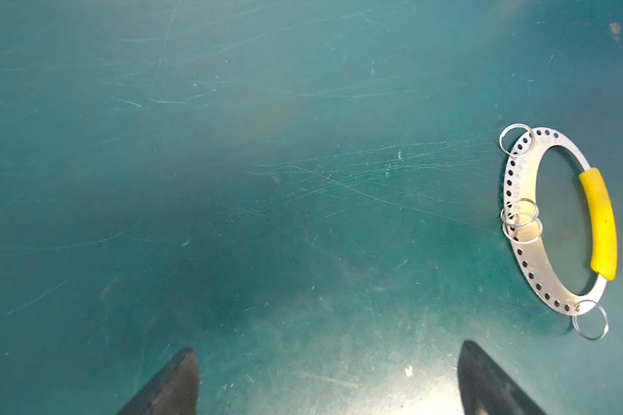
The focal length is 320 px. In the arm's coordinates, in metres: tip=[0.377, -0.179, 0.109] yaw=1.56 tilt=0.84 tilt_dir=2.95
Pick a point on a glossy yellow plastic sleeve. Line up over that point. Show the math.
Glossy yellow plastic sleeve: at (595, 187)
Where the gripper would land: (287, 336)
Gap right in the image: about 0.234 m
Gap up in the image: about 0.095 m
Image right, in the arm's axes = (cos(yaw), sin(yaw)) = (cos(1.56), sin(1.56)) = (0.011, 1.000)
Image up, in the arm's axes = (-sin(yaw), cos(yaw)) = (-1.000, 0.011)
Move = gap right * image right + gap up * image up = 0.234 * (0.011, 1.000) + 0.095 * (-1.000, 0.011) = (-0.092, 0.235) m
Goal = tip + move = (0.377, -0.179) + (-0.092, 0.235) = (0.285, 0.056) m
Length of the move = sqrt((-0.092)^2 + 0.235^2) = 0.252 m
Already lined up (within 0.02 m)? 0.252 >= 0.02, so no
